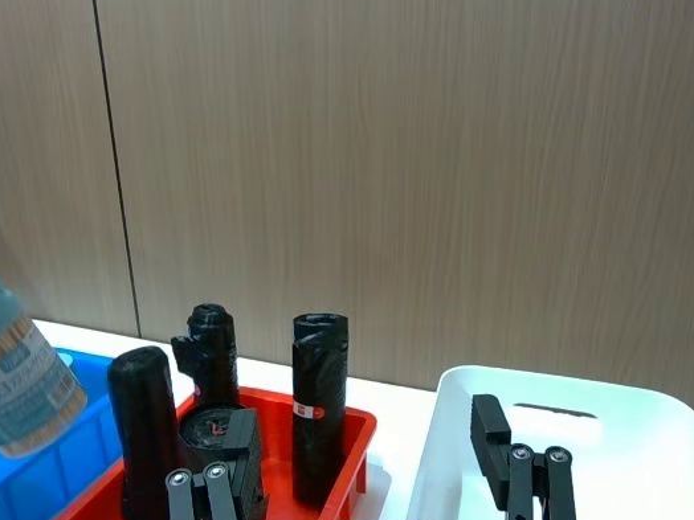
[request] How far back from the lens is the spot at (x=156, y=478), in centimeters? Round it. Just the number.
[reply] 38
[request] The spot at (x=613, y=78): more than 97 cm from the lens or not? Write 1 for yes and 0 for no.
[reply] 0
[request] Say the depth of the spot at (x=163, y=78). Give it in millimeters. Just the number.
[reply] 617
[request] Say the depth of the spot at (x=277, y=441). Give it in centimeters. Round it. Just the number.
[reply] 50
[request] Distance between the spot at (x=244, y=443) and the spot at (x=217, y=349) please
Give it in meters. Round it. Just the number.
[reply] 0.31
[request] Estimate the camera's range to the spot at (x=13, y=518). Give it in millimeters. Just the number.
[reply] 400
